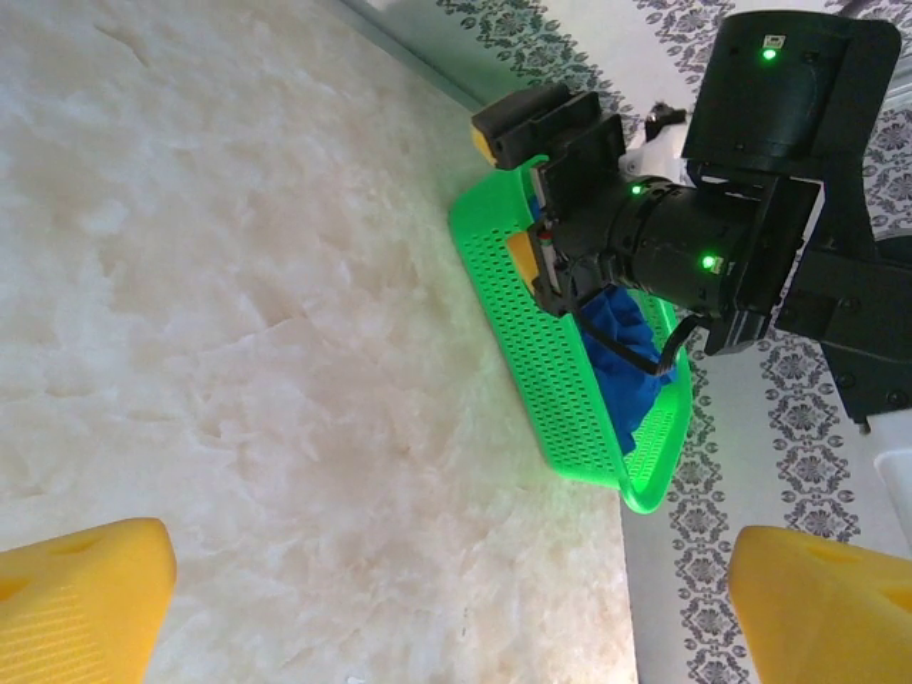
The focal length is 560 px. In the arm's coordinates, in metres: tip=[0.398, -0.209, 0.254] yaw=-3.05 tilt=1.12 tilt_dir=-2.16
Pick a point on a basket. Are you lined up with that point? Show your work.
Basket: pixel (543, 348)
Where the gripper would land if lowered vertically: (3, 535)
Error right in the image ~ 0.352 m
Error up in the image ~ 0.161 m
Image right, in the arm's axes = (cos(yaw), sin(yaw)) = (cos(-3.05), sin(-3.05)) = (-0.996, -0.091)
Image up, in the arm's axes = (-sin(yaw), cos(yaw)) = (0.091, -0.996)
Move = error right * image right + error up * image up = 0.352 * (-0.996, -0.091) + 0.161 * (0.091, -0.996) = (-0.336, -0.192) m
Goal = tip + move = (0.398, -0.209) + (-0.336, -0.192) = (0.062, -0.401) m
Length of the move = sqrt((-0.336)**2 + (-0.192)**2) = 0.387 m
Lined up (within 0.02 m)? 0.387 >= 0.02, so no
